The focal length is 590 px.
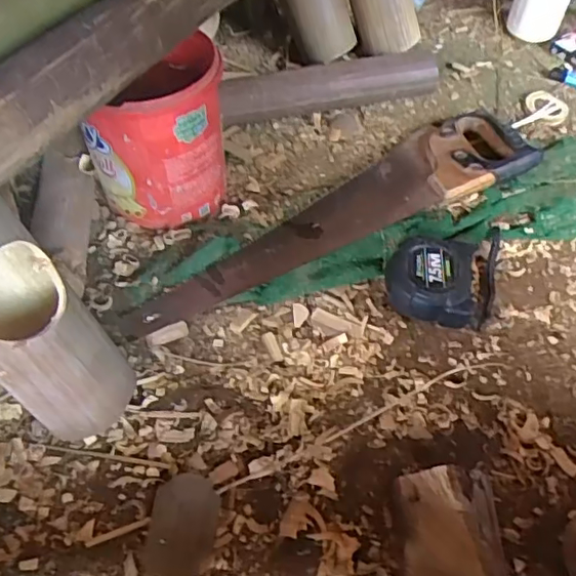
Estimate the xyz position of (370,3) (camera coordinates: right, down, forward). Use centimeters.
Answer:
(10.7, -36.7, 76.1)

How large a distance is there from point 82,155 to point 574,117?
611mm

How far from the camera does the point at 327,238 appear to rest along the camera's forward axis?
582 mm

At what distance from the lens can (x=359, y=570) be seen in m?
0.42

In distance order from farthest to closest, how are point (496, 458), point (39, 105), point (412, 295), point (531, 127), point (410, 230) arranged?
point (531, 127) > point (410, 230) > point (412, 295) > point (496, 458) > point (39, 105)

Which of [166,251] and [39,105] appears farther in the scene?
[166,251]

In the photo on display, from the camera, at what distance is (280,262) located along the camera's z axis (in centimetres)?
55.7

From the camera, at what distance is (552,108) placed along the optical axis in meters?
0.76

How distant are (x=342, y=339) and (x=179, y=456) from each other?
177mm

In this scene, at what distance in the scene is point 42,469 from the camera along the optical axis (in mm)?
456

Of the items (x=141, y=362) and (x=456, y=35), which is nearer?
(x=141, y=362)

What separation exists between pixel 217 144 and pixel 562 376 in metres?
0.39

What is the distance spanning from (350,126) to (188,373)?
0.38 meters

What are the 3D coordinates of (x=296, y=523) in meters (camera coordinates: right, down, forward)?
(0.006, 0.175, 0.437)

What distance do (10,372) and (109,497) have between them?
0.406 feet

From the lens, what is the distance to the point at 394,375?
526 mm

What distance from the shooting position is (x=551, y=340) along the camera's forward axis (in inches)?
22.04

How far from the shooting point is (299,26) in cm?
73.2

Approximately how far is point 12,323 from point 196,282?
160 mm

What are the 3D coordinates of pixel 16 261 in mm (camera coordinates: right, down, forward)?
(-200, -19, 433)

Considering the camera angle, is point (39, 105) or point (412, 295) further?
point (412, 295)

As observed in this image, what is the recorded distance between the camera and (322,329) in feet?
1.79

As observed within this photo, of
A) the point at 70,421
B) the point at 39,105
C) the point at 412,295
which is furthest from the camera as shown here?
the point at 412,295
